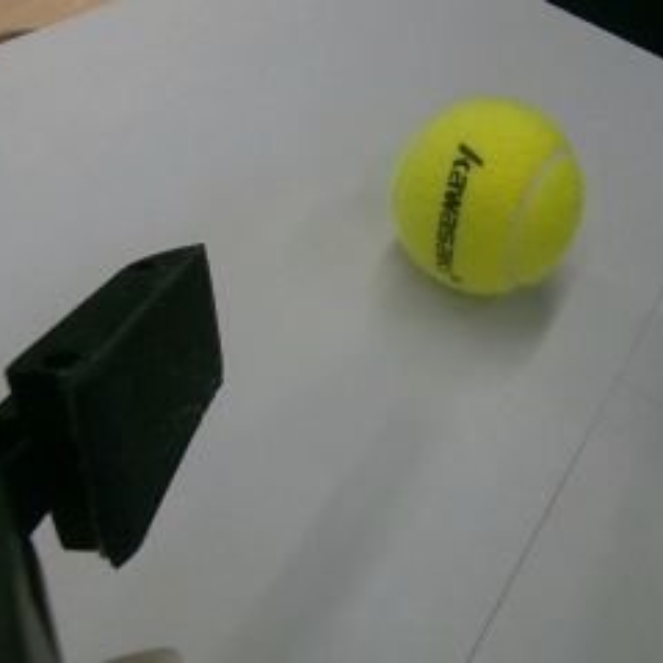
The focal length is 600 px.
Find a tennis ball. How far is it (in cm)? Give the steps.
Pixel: (487, 189)
Edge pixels: (488, 100), (488, 294)
Apparent span = 294 - 100 = 194 px
Physical span ≈ 6.2 cm
Depth = focal length · physical span / apparent span = 600 · 6.2 / 194 = 19.2 cm
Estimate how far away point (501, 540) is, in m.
0.174
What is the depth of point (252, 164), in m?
0.251
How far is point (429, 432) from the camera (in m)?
0.191
